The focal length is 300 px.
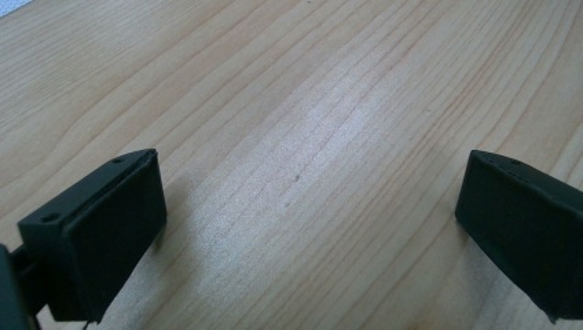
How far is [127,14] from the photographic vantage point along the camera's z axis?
0.426ft

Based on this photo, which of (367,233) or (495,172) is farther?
(367,233)

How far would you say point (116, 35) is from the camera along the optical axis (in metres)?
0.125

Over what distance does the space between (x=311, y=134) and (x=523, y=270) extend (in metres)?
0.071

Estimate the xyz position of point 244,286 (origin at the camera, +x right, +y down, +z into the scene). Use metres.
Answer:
(-0.014, 0.036, 0.089)

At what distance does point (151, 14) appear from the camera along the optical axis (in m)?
0.130

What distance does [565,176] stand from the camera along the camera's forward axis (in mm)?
106

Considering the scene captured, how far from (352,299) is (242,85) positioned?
85 mm

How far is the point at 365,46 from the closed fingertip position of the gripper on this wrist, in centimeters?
6.2

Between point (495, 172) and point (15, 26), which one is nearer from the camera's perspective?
point (495, 172)

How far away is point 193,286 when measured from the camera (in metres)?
0.089

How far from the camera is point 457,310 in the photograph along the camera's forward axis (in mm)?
88

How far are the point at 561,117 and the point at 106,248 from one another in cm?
15.7

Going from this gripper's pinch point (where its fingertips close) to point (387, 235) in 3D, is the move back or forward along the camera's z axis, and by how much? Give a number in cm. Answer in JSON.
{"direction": "back", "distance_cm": 1.8}

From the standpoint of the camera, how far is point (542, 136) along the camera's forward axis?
111mm

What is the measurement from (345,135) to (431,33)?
65mm

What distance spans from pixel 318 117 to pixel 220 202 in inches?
1.84

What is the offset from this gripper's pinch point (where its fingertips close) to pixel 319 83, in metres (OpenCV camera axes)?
(0.001, -0.040, 0.004)

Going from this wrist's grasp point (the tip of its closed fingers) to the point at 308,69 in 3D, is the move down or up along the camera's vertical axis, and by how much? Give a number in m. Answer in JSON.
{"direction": "up", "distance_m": 0.046}

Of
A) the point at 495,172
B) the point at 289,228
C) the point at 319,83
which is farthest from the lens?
the point at 319,83

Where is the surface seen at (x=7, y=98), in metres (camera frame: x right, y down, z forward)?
(-0.108, -0.025, 0.113)

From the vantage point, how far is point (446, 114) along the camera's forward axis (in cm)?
11.4

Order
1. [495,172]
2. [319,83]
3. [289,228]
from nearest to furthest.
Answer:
[495,172]
[289,228]
[319,83]

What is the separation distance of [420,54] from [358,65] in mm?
27

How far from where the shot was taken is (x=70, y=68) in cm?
11.8

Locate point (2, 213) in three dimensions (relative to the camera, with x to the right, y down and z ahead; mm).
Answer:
(-94, 16, 96)

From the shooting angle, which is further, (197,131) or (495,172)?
(197,131)
